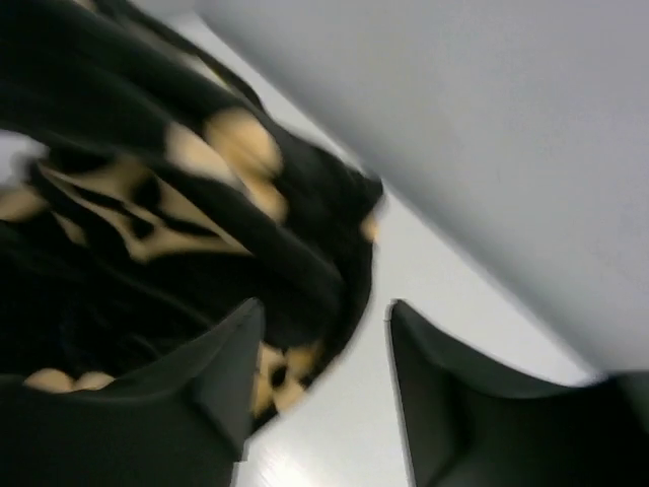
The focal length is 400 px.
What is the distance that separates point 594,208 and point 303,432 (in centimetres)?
48.7

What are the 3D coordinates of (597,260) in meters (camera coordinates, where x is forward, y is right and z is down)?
(0.574, 0.401, 0.022)

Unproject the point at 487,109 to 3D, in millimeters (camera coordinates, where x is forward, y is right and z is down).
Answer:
(557, 228, -195)

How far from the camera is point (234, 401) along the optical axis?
4.18 inches

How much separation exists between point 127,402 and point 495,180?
2.102ft

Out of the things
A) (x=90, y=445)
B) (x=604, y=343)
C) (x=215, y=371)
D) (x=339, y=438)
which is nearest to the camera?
(x=90, y=445)

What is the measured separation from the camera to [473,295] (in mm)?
599

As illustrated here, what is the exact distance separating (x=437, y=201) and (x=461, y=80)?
0.198 meters

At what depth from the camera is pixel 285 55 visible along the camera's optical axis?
73.7 centimetres

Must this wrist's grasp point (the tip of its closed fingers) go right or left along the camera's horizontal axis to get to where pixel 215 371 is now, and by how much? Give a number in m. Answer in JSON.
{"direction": "left", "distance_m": 0.023}

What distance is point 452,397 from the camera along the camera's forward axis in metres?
0.074

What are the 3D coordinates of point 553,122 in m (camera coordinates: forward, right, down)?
(0.508, 0.296, -0.161)

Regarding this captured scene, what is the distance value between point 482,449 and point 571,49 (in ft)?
1.764

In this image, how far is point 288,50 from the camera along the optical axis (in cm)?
73.0

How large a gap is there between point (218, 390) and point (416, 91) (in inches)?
24.18

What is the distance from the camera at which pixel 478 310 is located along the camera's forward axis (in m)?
0.589

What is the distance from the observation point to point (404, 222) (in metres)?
0.629

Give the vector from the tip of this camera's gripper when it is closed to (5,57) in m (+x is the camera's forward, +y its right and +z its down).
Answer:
(0.038, -0.153, -0.114)

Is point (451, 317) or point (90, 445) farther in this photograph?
point (451, 317)

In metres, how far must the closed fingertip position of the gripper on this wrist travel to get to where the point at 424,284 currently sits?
0.461

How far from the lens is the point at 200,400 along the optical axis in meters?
0.078

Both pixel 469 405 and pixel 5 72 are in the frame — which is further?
pixel 5 72

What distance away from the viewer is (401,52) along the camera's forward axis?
59.0cm

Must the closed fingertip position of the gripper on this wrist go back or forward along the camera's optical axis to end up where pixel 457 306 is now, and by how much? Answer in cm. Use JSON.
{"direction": "forward", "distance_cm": 43.4}

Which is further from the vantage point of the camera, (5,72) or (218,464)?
(5,72)

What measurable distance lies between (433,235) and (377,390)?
26.3 cm

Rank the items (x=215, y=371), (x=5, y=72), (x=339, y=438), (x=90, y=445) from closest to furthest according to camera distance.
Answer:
(x=90, y=445) → (x=215, y=371) → (x=5, y=72) → (x=339, y=438)
